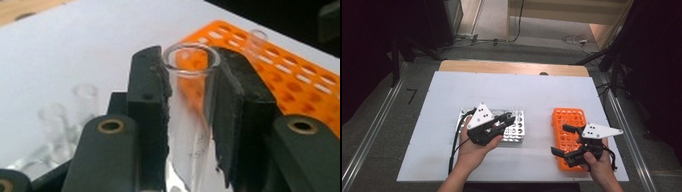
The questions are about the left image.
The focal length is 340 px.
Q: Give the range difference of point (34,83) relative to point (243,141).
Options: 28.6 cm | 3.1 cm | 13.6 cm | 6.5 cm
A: 28.6 cm
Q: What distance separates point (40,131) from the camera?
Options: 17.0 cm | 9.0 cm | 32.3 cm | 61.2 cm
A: 32.3 cm
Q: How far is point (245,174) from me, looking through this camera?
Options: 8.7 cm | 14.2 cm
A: 8.7 cm
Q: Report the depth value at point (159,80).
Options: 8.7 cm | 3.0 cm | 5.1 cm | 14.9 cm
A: 8.7 cm
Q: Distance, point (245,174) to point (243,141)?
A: 0.9 cm
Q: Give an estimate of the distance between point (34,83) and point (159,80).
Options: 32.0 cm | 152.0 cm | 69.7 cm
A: 32.0 cm
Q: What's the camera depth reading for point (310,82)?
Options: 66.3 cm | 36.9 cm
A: 36.9 cm
